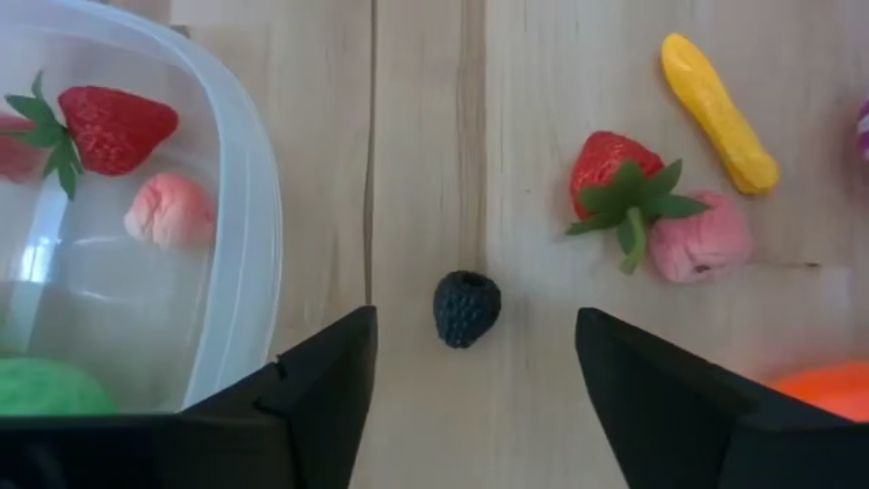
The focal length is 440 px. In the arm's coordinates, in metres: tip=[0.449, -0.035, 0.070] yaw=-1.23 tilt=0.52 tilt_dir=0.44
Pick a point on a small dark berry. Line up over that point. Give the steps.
Small dark berry: at (466, 309)
Going straight down, the gripper lands at: (476, 325)
Offset right in the picture ≈ -0.003 m
Offset up in the picture ≈ 0.005 m
Picture right, in the arm's axes = (cos(yaw), sin(yaw)) = (cos(-1.23), sin(-1.23)) = (0.334, -0.942)
Picture up, in the arm's axes = (-sin(yaw), cos(yaw)) = (0.942, 0.334)
Move = offset right × picture right + offset up × picture up = -0.003 × (0.334, -0.942) + 0.005 × (0.942, 0.334) = (0.004, 0.004) m
Target = tip + move = (0.449, -0.035) + (0.004, 0.004) = (0.453, -0.031) m
Distance to move = √(0.004² + 0.004²) = 0.006 m
Lined up before the move (within 0.02 m)? 0.006 < 0.02, so yes
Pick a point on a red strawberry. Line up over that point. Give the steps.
Red strawberry: at (114, 125)
Going straight down, the gripper lands at: (476, 325)
Offset right in the picture ≈ -0.121 m
Offset up in the picture ≈ 0.067 m
Picture right, in the arm's axes = (cos(yaw), sin(yaw)) = (cos(-1.23), sin(-1.23)) = (0.334, -0.942)
Picture up, in the arm's axes = (-sin(yaw), cos(yaw)) = (0.942, 0.334)
Move = offset right × picture right + offset up × picture up = -0.121 × (0.334, -0.942) + 0.067 × (0.942, 0.334) = (0.023, 0.136) m
Target = tip + move = (0.449, -0.035) + (0.023, 0.136) = (0.472, 0.101) m
Distance to move = √(0.023² + 0.136²) = 0.138 m
Lined up before the move (within 0.02 m)? 0.138 ≥ 0.02, so no
